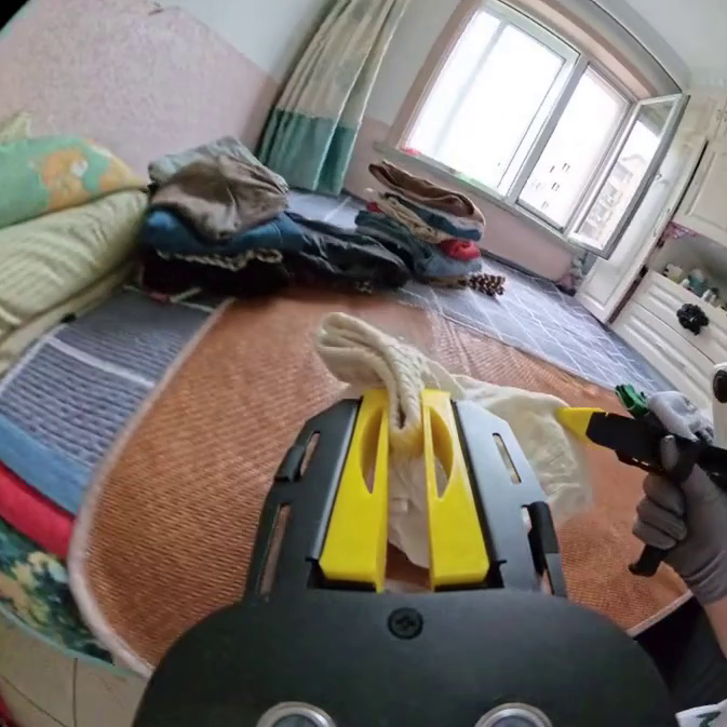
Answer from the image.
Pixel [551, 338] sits 129 centimetres from the camera.
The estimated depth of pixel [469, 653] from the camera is 4 centimetres.
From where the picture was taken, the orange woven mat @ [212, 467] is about 29 centimetres away.
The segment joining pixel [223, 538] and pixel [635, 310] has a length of 292 centimetres.
